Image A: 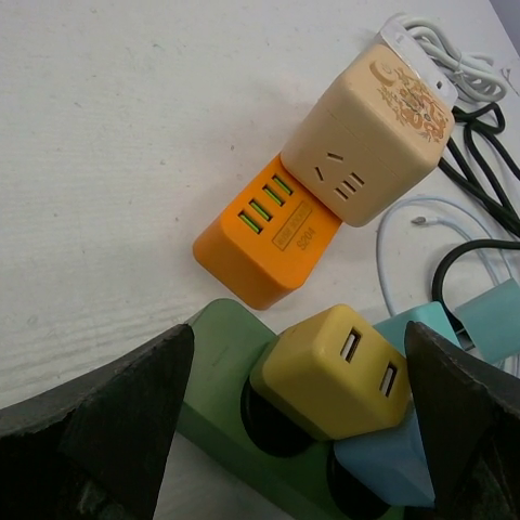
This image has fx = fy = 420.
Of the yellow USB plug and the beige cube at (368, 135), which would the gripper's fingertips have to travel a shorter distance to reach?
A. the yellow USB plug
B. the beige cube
A

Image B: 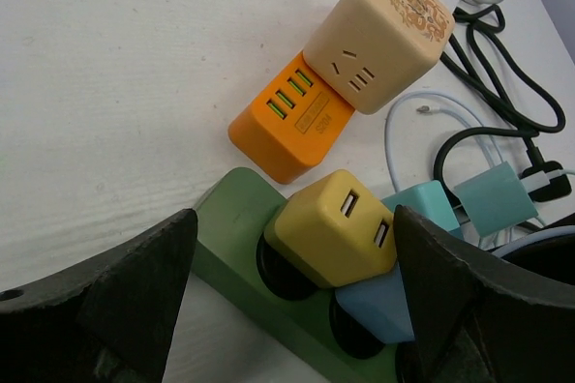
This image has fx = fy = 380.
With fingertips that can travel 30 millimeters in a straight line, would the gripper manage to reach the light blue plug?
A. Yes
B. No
B

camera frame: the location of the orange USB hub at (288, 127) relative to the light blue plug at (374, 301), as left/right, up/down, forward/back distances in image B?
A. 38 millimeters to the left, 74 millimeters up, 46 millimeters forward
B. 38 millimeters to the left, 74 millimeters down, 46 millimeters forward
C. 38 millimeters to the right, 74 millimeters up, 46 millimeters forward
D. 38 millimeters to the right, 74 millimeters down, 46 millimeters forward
A

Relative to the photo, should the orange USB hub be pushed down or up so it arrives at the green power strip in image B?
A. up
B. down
B

